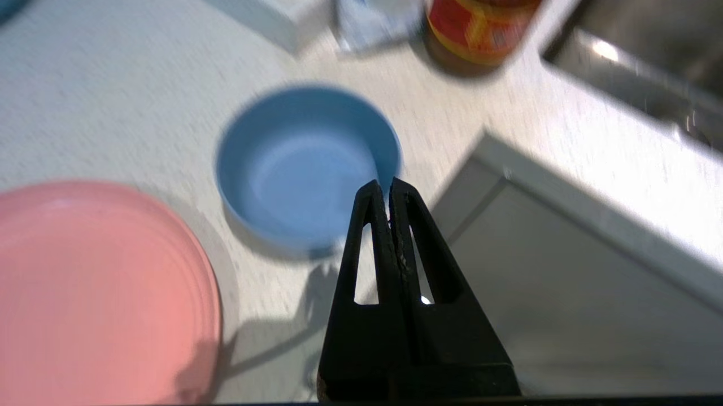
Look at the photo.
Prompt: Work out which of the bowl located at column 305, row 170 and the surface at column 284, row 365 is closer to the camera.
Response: surface at column 284, row 365

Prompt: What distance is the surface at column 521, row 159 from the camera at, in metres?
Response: 0.321

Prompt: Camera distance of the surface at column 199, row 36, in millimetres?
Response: 347

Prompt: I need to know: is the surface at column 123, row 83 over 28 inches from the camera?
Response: No

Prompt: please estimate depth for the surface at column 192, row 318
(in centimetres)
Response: 22.6

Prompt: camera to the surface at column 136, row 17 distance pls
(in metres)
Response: 0.355

